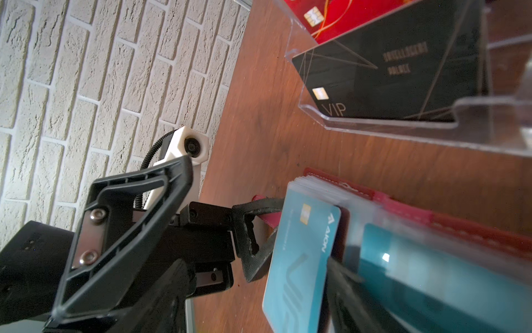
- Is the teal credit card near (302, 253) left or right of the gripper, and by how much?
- 0.030 m to the right
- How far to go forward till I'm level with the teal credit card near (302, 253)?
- About 0.015 m
